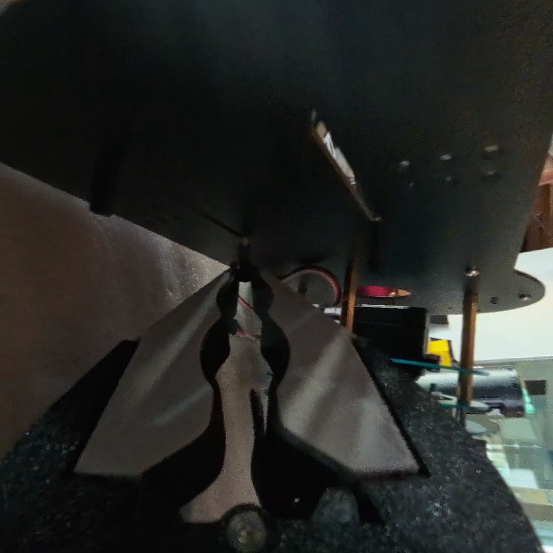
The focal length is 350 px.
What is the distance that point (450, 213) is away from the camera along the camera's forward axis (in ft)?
0.346

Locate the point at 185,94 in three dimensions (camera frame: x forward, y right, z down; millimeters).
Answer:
(66, -17, -33)

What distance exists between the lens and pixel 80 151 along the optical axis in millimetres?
87

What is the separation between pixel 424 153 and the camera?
80 millimetres

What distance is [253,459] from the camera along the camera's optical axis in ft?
0.603

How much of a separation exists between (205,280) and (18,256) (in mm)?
95

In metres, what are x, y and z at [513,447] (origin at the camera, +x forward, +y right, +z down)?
(4.284, 2.787, 2.075)

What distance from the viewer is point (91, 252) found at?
12.3cm

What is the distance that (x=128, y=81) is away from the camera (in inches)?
2.53

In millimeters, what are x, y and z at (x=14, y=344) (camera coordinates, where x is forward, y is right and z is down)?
(92, -75, 19)

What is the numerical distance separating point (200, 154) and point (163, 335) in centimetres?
4.7

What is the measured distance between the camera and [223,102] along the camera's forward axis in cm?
6.8

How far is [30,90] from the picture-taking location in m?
0.068

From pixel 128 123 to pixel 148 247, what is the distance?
0.081 m

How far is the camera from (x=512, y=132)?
2.84 inches
